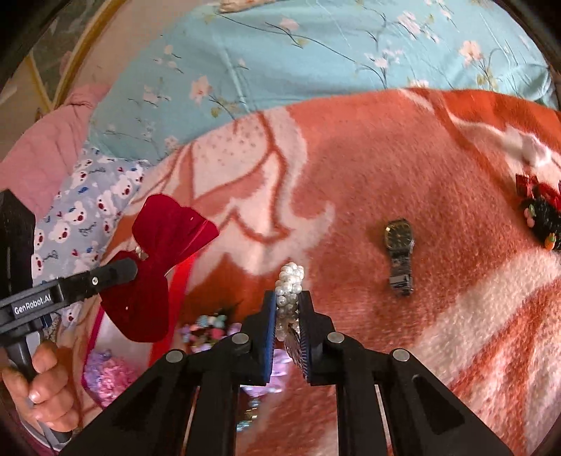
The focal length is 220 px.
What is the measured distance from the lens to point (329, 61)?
28.2 centimetres

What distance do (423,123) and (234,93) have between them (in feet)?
1.156

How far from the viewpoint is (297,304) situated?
11.7 centimetres

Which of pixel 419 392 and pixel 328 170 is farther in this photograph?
pixel 328 170

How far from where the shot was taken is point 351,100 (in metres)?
0.292

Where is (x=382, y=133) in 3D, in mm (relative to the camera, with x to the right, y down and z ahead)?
(144, -159, 269)

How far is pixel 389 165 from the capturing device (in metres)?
0.233

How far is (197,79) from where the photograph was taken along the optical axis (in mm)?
329

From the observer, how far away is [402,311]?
14.2 cm

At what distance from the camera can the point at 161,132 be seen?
44.1 cm

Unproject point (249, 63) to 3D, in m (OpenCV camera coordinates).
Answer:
(-0.066, -0.331, 0.299)

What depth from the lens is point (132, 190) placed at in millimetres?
521

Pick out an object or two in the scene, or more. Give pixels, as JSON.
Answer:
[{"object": "white pearl bracelet", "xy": [289, 281]}]

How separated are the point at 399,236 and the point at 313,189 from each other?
136 millimetres

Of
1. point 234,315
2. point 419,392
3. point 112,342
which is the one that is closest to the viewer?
point 419,392

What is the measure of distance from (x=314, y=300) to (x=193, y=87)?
1.527 ft

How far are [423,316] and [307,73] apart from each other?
1.325ft

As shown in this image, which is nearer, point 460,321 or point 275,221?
point 460,321
